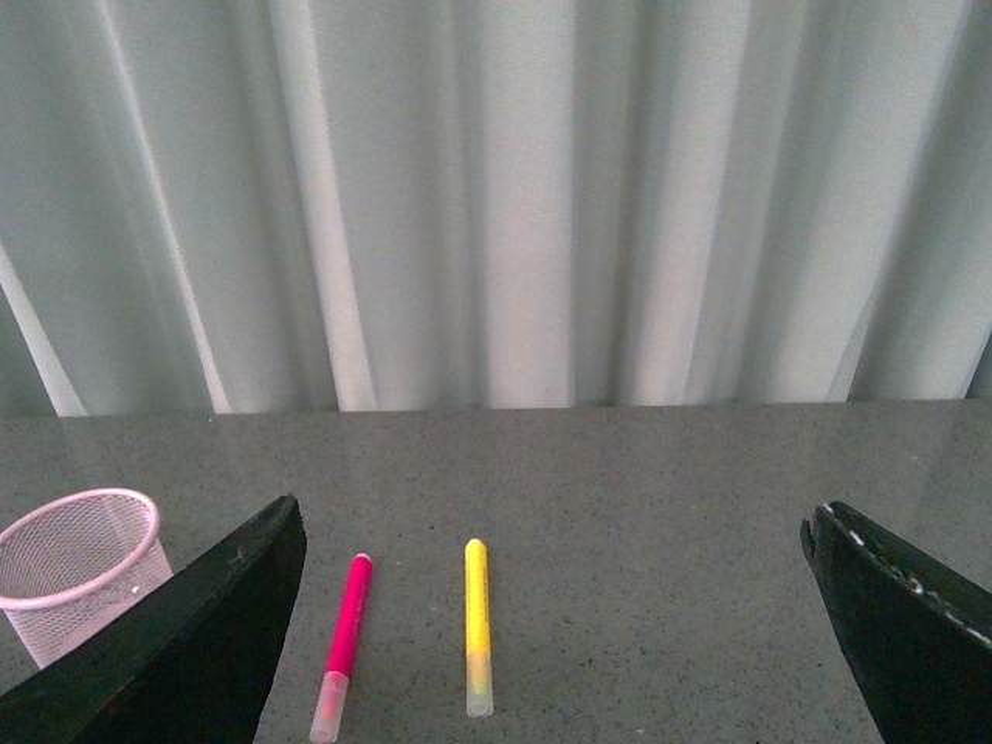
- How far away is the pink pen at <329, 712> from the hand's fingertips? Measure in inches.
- 12.4 inches
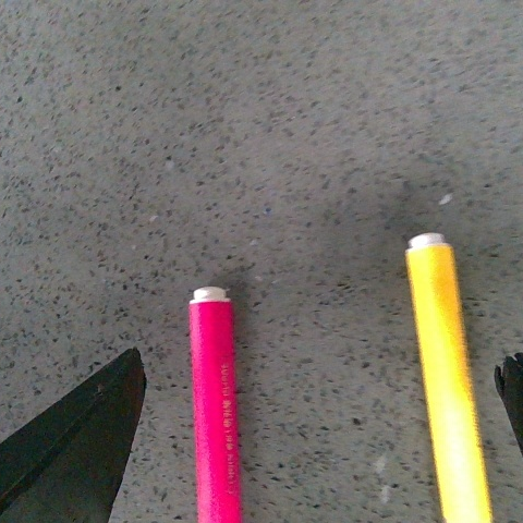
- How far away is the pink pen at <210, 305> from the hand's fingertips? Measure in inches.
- 2.6 inches
